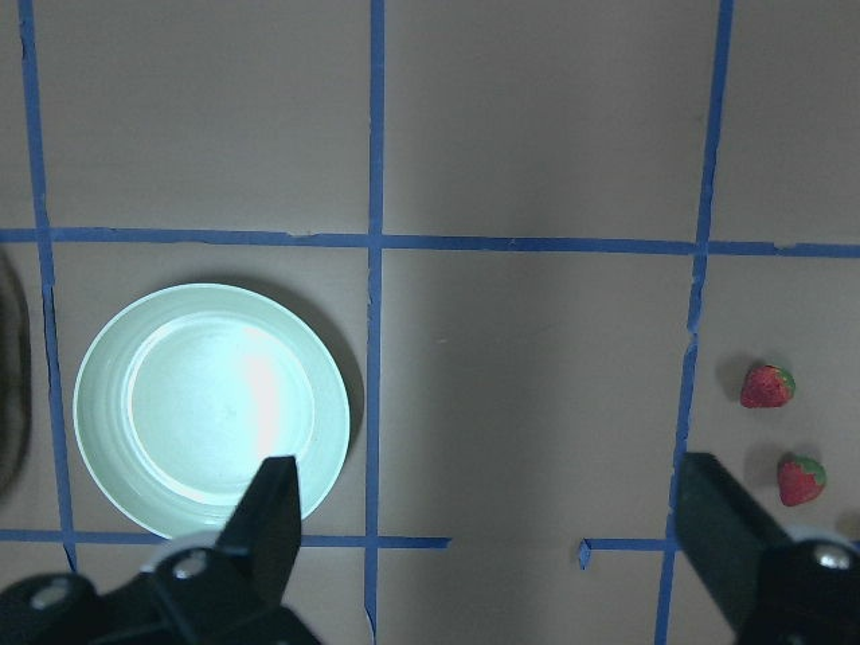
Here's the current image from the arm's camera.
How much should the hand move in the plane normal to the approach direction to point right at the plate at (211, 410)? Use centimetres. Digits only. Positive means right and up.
-18.9, -9.1

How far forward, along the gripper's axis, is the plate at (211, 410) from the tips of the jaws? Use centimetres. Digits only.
29.2

